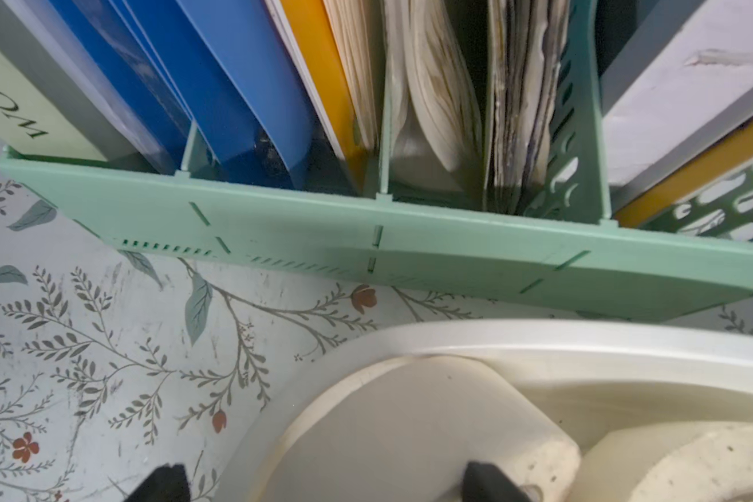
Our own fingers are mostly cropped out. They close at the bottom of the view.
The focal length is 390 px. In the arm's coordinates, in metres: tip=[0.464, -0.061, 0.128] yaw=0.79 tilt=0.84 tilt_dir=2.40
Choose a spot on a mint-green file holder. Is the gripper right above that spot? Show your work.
Mint-green file holder: pixel (551, 258)
Spot straight below the gripper: (329, 454)
Offset right in the image ≈ 0.094 m
Offset up in the image ≈ 0.073 m
Image right, in the arm's axes = (cos(yaw), sin(yaw)) = (cos(0.79), sin(0.79)) = (0.704, 0.710)
Image up, in the arm's axes = (-sin(yaw), cos(yaw)) = (-0.710, 0.704)
Move = offset right * image right + offset up * image up = 0.094 * (0.704, 0.710) + 0.073 * (-0.710, 0.704) = (0.014, 0.118) m
New position = tip + move = (0.464, -0.061) + (0.014, 0.118) = (0.478, 0.057) m
Length of the move = sqrt(0.014^2 + 0.118^2) = 0.119 m
Lined up (within 0.02 m)? 0.119 >= 0.02, so no
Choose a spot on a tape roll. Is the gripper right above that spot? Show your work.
Tape roll: pixel (677, 465)
Spot straight below the gripper: (329, 454)
Offset right in the image ≈ 0.116 m
Offset up in the image ≈ 0.001 m
Image right, in the arm's axes = (cos(yaw), sin(yaw)) = (cos(0.79), sin(0.79)) = (0.704, 0.710)
Image up, in the arm's axes = (-sin(yaw), cos(yaw)) = (-0.710, 0.704)
Move = offset right * image right + offset up * image up = 0.116 * (0.704, 0.710) + 0.001 * (-0.710, 0.704) = (0.081, 0.083) m
New position = tip + move = (0.464, -0.061) + (0.081, 0.083) = (0.545, 0.022) m
Length of the move = sqrt(0.081^2 + 0.083^2) = 0.116 m
Lined up (within 0.02 m)? 0.116 >= 0.02, so no
